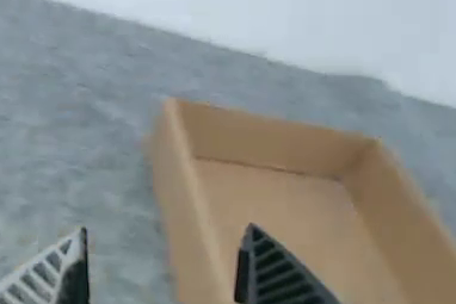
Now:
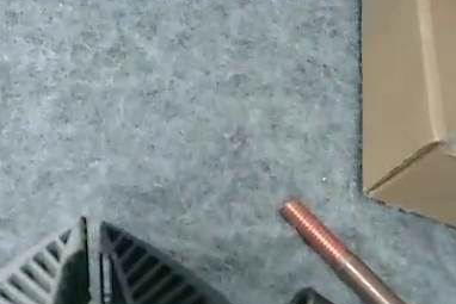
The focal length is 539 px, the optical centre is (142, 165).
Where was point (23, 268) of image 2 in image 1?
on the gripper
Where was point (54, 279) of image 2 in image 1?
on the gripper
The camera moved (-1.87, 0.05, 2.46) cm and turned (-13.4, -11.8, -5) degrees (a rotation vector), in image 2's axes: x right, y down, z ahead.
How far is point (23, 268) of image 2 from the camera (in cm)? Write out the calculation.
In image 1: it moves with the camera, so can't triangulate
Estimated depth ~ 11.7 cm
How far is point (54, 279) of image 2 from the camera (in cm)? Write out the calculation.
In image 1: it moves with the camera, so can't triangulate
Estimated depth ~ 11.2 cm
